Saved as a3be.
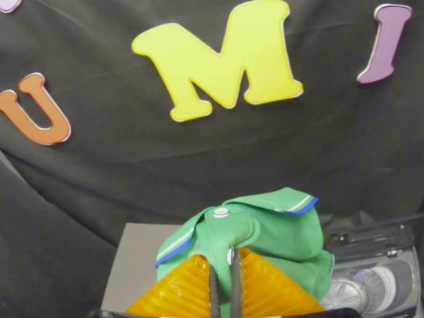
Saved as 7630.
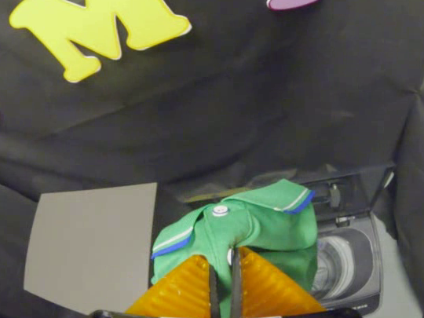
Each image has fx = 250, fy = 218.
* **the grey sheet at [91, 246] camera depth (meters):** 0.407
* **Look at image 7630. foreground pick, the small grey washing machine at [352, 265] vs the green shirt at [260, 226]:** green shirt
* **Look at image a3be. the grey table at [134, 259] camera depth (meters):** 0.526
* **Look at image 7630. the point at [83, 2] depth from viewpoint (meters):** 0.363
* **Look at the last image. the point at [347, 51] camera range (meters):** 0.557
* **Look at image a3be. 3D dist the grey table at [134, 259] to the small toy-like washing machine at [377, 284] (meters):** 0.707
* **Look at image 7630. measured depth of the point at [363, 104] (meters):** 0.692
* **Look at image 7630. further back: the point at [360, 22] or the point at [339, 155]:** point at [339, 155]
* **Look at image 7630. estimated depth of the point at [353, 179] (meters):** 0.365
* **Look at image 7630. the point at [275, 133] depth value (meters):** 0.910
